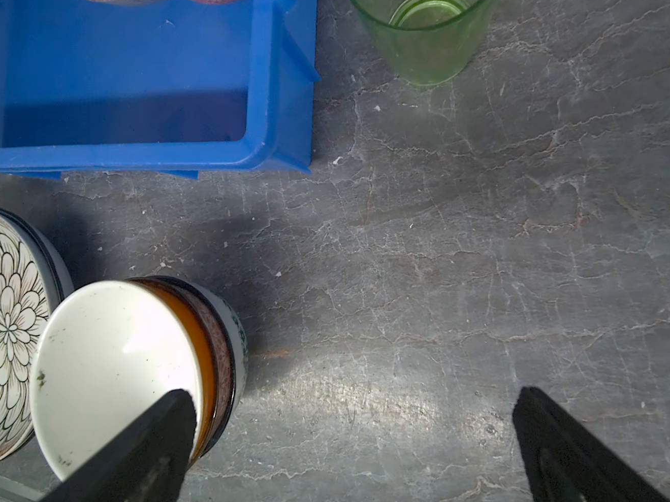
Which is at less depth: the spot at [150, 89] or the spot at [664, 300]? The spot at [664, 300]
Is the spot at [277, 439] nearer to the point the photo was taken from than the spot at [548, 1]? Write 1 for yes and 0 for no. 0
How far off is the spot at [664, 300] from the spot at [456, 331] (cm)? 12.3cm
